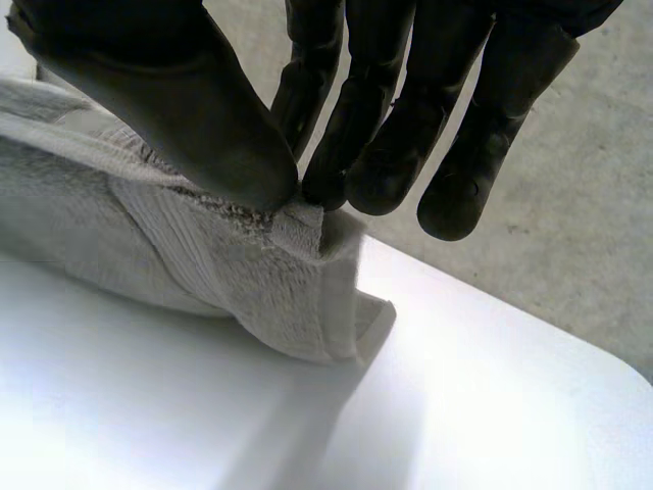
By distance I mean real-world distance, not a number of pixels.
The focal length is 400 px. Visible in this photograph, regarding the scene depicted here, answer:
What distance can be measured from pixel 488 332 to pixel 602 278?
197 mm

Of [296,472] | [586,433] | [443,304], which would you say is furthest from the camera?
[443,304]

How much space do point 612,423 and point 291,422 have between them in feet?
1.181

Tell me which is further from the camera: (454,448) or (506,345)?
(506,345)

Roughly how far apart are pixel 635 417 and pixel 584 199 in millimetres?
268

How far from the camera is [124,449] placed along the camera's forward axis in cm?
22.7

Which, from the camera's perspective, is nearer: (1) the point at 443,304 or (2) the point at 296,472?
(2) the point at 296,472

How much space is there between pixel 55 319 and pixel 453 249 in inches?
20.41

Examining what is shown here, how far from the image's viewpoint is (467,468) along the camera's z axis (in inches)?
11.73

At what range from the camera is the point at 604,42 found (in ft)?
1.581

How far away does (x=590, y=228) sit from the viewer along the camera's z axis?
0.541 m

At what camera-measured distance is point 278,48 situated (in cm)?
64.3

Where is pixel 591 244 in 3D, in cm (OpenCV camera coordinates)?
(36.7, 0.4, 54.5)

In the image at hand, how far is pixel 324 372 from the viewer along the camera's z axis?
0.325 metres

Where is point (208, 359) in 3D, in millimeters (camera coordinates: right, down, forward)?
(-85, 88, 299)

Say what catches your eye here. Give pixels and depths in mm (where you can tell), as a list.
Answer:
- table (480, 407): 364 mm
- towel (214, 259)

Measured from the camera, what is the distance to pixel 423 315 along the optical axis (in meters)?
0.481

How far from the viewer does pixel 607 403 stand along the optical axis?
0.447 m
